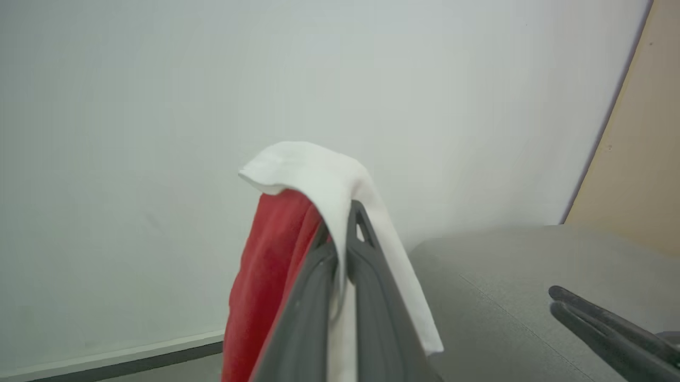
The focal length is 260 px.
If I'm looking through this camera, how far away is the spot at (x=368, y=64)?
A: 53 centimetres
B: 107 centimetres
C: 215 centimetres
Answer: A
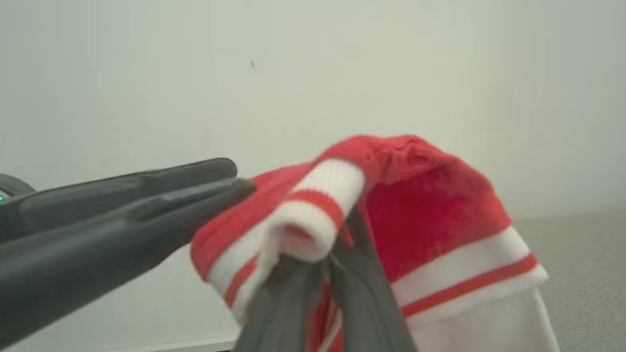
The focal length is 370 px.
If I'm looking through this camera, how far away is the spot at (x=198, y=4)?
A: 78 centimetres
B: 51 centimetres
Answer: B
